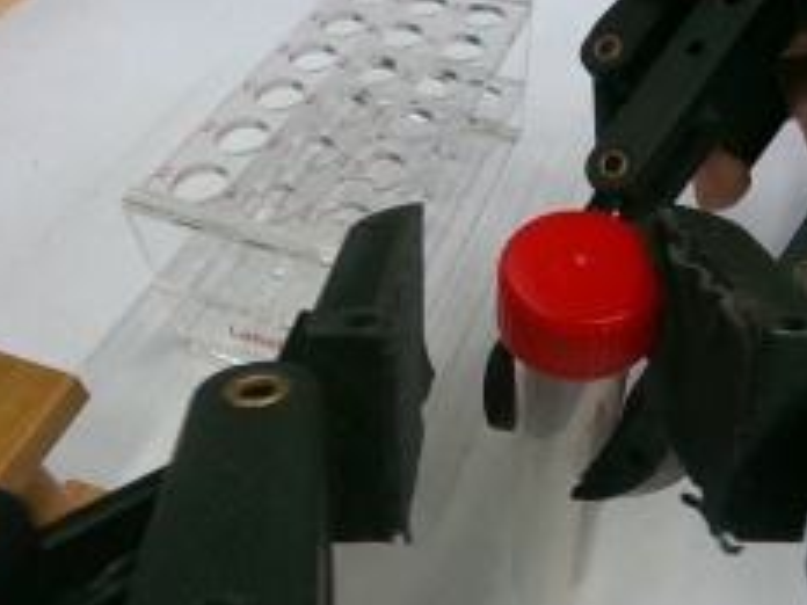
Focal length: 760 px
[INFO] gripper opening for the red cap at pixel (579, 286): 2 cm
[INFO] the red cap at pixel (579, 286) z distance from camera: 9 cm
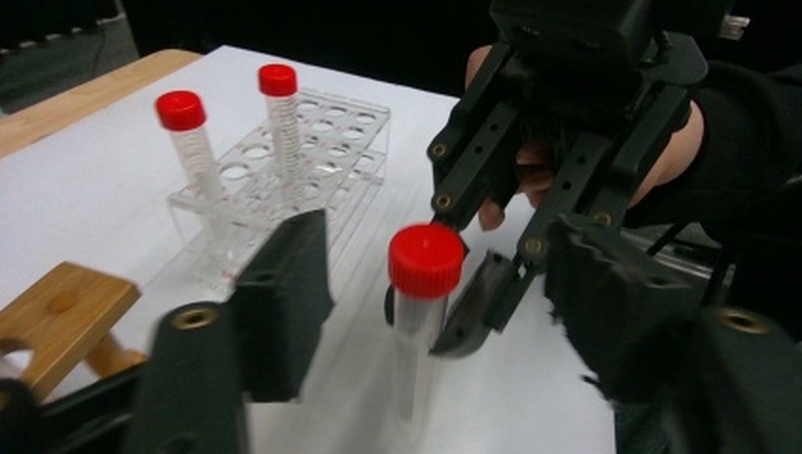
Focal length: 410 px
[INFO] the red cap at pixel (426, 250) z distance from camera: 11 cm
